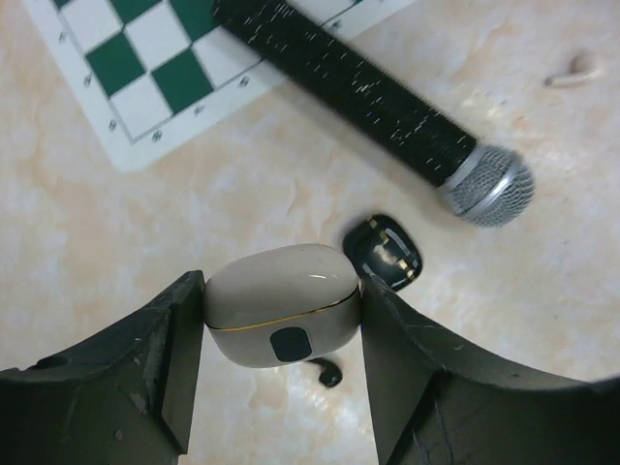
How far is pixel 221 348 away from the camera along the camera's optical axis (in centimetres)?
14.0

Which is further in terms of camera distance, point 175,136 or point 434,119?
point 175,136

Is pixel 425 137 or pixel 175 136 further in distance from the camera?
pixel 175 136

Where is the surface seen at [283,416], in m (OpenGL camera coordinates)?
(-0.021, -0.141, -0.319)

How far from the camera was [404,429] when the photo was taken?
0.09 meters

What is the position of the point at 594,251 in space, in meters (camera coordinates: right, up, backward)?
(0.193, -0.013, -0.297)

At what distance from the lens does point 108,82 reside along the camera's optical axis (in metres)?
0.30

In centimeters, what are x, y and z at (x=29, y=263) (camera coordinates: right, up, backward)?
(-22.3, -2.4, -31.6)

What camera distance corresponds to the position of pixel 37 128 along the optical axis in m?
0.30

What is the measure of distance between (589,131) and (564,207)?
0.173 ft

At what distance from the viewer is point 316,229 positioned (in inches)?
11.96

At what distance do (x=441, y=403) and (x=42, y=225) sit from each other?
0.34 meters

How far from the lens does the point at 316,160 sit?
0.30m

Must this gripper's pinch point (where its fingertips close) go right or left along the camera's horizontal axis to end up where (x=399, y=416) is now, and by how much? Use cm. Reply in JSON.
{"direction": "right", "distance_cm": 3.0}

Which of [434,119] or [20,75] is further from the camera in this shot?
[20,75]

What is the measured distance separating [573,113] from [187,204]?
273 mm

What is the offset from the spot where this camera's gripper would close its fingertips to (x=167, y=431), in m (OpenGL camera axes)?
(-0.023, -0.028, 0.052)

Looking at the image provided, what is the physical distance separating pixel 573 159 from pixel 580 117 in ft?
0.09

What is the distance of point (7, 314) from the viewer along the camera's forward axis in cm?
32.2

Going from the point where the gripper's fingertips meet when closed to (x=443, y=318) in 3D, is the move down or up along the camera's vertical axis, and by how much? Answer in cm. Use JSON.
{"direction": "down", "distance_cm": 4.2}

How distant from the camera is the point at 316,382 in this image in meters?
0.32

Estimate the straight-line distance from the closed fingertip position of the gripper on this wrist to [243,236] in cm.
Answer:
16.3

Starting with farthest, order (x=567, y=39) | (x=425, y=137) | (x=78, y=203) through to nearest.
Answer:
(x=78, y=203) > (x=567, y=39) > (x=425, y=137)

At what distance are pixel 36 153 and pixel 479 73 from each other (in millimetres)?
329

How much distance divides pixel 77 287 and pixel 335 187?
21.5 centimetres

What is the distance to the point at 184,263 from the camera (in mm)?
311

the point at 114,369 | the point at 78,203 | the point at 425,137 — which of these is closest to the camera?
the point at 114,369
